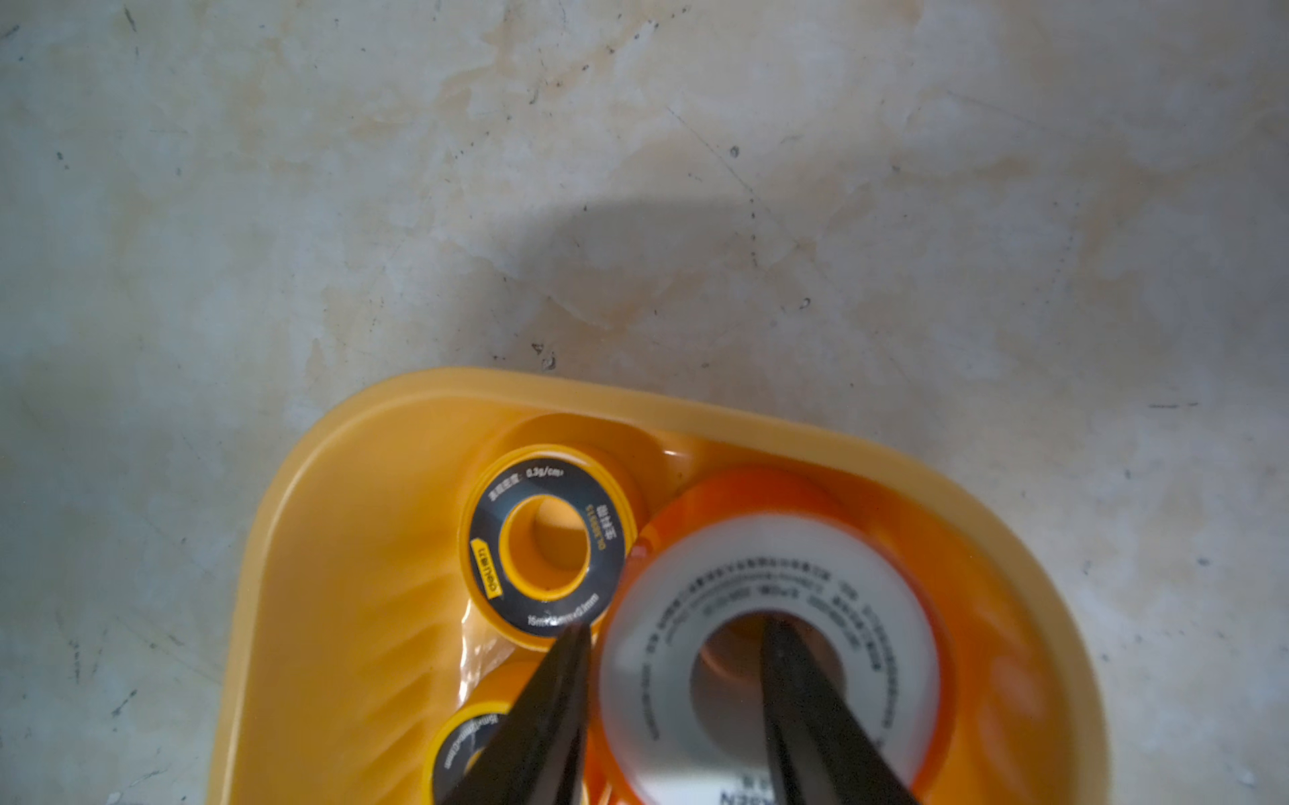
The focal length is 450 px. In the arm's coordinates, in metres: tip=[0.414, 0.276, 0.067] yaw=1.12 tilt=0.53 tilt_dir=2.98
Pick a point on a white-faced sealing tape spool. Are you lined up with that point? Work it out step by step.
White-faced sealing tape spool: at (758, 563)
Where the gripper would land: (662, 650)
Gap right in the picture ≈ 0.019 m
Gap up in the picture ≈ 0.020 m
Picture right, in the arm's axes = (cos(yaw), sin(yaw)) = (cos(1.12), sin(1.12)) = (0.436, 0.900)
Picture up, in the arm's axes = (-sin(yaw), cos(yaw)) = (-0.900, 0.436)
Move = gap right · picture right + gap up · picture up = 0.019 · (0.436, 0.900) + 0.020 · (-0.900, 0.436) = (-0.010, 0.026) m
Target = tip + move = (0.414, 0.276) + (-0.010, 0.026) = (0.404, 0.302) m
Distance to move = √((-0.010)² + 0.026²) = 0.028 m
Lined up (within 0.02 m)? 0.028 ≥ 0.02, so no
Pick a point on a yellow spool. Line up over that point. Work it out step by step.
Yellow spool: at (552, 515)
Where the gripper would land: (662, 650)
Gap right in the picture ≈ -0.042 m
Gap up in the picture ≈ 0.016 m
Picture right, in the arm's axes = (cos(yaw), sin(yaw)) = (cos(1.12), sin(1.12)) = (0.436, 0.900)
Picture up, in the arm's axes = (-sin(yaw), cos(yaw)) = (-0.900, 0.436)
Move = gap right · picture right + gap up · picture up = -0.042 · (0.436, 0.900) + 0.016 · (-0.900, 0.436) = (-0.033, -0.031) m
Target = tip + move = (0.414, 0.276) + (-0.033, -0.031) = (0.381, 0.245) m
Distance to move = √((-0.033)² + (-0.031)²) = 0.045 m
Lined up before moving (within 0.02 m)? 0.045 ≥ 0.02, so no
